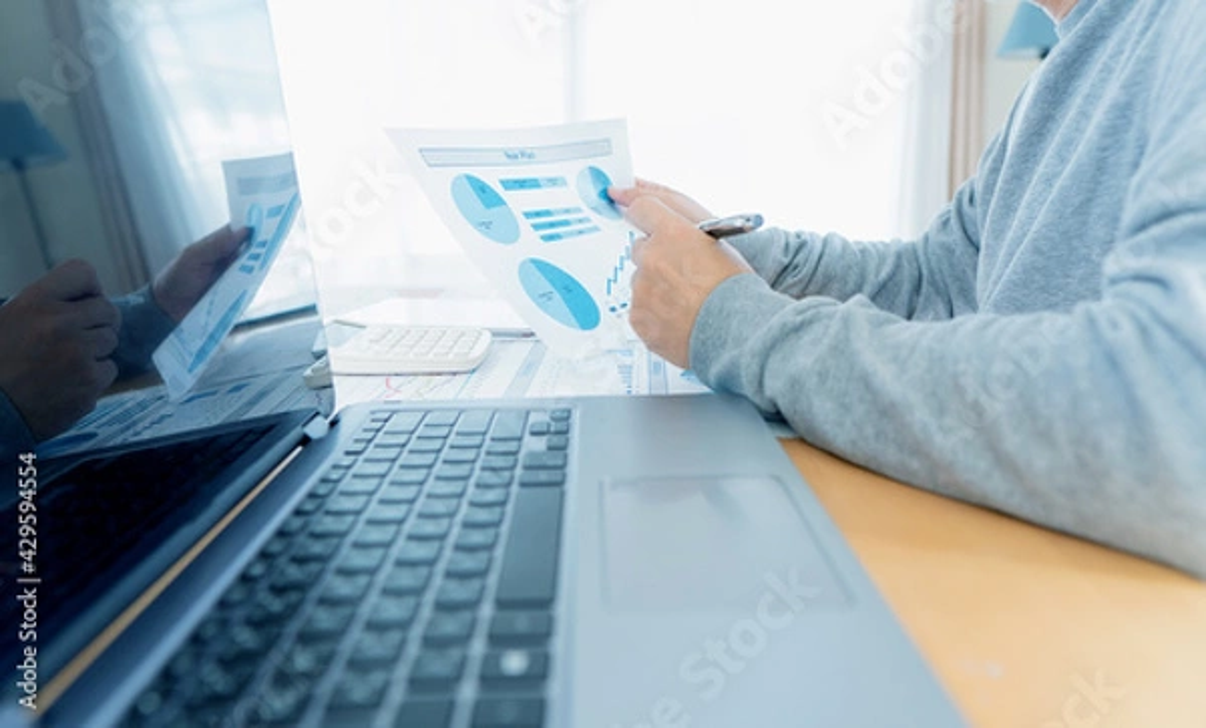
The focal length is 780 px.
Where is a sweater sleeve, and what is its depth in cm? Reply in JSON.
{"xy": [879, 264], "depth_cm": 72.8}
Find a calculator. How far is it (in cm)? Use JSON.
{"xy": [411, 350], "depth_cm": 64.6}
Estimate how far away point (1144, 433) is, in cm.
33.7
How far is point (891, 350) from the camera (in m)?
0.404
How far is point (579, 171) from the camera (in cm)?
63.0
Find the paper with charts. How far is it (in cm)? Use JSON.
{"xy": [539, 222], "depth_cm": 62.6}
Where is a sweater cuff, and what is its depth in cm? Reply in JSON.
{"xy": [730, 322], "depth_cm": 47.5}
